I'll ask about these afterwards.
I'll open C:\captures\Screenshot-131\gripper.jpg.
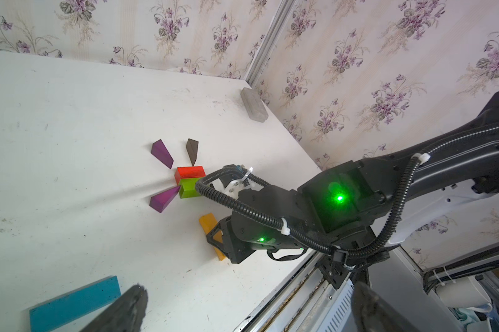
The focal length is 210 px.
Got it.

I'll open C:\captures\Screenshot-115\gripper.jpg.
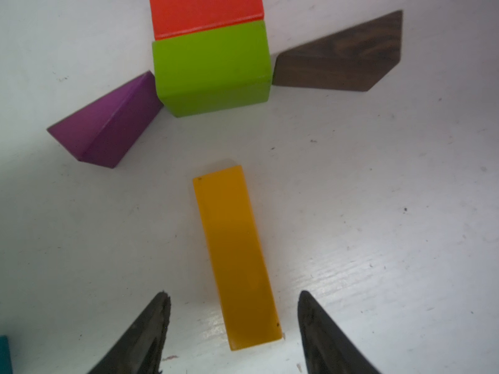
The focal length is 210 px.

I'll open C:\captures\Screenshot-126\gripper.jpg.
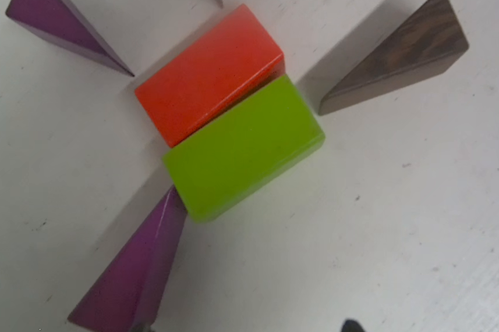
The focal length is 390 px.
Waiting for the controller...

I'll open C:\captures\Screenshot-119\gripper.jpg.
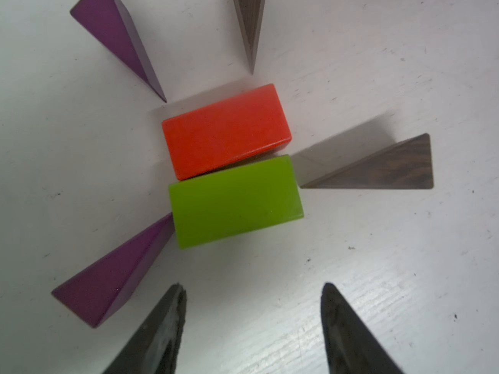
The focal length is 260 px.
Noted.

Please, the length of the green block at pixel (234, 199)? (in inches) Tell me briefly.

2.3 inches end to end.

